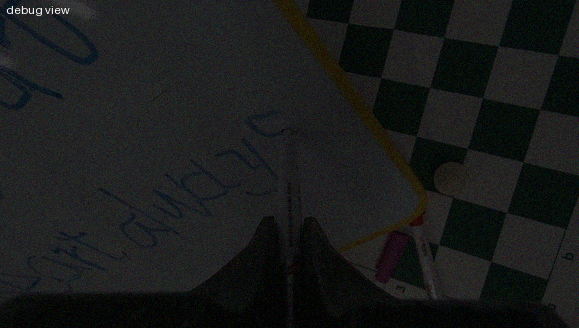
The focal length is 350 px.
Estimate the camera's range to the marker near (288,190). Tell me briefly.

Depth: 14.0 centimetres.

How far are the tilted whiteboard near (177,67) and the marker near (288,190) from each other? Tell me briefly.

Just about 7.0 centimetres.

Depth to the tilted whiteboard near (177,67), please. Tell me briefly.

15.1 centimetres, roughly.

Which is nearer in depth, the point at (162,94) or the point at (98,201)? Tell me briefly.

It looks like the point at (162,94) is nearer.

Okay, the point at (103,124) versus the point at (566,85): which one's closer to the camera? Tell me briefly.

The point at (103,124) is nearer the lens.

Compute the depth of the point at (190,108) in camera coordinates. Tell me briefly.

I'd say 16.5 centimetres.

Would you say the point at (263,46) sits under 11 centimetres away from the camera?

No

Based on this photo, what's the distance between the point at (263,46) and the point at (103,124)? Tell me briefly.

~8.5 centimetres

